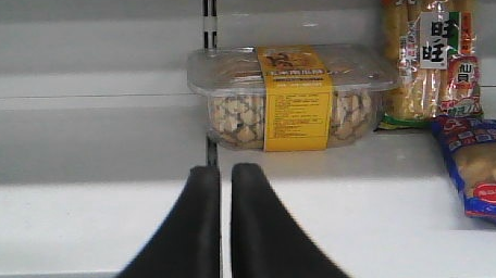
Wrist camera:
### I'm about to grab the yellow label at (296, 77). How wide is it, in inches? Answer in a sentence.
In reality, the yellow label at (296, 77) is 2.7 in wide.

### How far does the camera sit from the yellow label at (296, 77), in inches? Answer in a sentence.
Looking through the camera, the yellow label at (296, 77) is about 23.3 in away.

